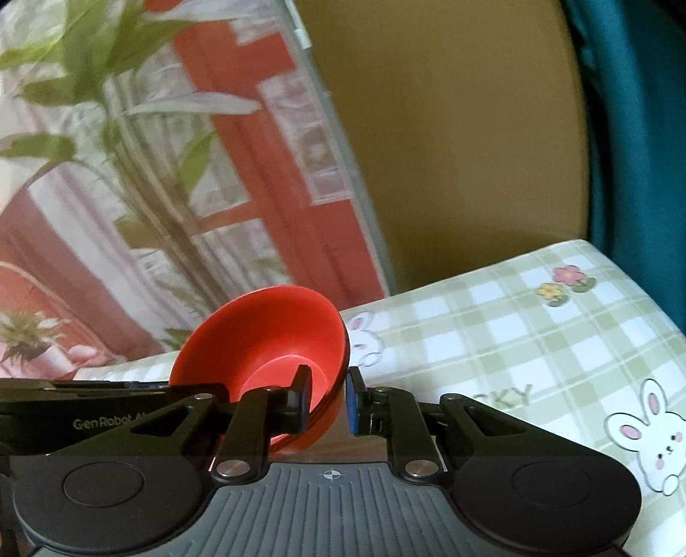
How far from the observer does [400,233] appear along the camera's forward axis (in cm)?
43.1

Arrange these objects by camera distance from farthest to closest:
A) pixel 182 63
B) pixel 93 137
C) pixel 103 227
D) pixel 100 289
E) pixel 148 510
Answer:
pixel 100 289, pixel 103 227, pixel 93 137, pixel 182 63, pixel 148 510

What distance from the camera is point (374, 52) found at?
28.5 centimetres

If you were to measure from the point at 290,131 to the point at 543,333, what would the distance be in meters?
0.319

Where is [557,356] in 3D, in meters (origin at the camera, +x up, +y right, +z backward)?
(-0.051, 0.199, -0.228)

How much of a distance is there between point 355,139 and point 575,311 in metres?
0.318

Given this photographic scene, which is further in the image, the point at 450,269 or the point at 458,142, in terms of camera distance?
the point at 450,269

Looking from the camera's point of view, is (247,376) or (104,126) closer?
(247,376)

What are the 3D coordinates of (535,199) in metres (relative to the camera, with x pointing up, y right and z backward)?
(0.129, 0.268, -0.343)

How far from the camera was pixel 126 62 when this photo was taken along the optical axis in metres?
0.221

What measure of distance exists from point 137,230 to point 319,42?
32.7 cm

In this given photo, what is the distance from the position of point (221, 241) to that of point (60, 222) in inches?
10.12

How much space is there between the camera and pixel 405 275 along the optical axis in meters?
0.468

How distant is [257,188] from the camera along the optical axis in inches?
13.19

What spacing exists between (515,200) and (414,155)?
145mm

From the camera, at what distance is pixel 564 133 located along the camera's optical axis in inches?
10.83

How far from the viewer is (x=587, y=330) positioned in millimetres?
232

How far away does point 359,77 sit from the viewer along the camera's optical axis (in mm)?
310

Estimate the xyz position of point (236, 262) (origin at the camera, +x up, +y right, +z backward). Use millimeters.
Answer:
(47, -119, -397)

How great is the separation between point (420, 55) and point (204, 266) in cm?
37.7

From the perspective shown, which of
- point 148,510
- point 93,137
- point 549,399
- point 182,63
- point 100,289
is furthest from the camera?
point 100,289

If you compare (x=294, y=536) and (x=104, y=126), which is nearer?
(x=294, y=536)

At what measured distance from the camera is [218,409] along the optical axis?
85 mm
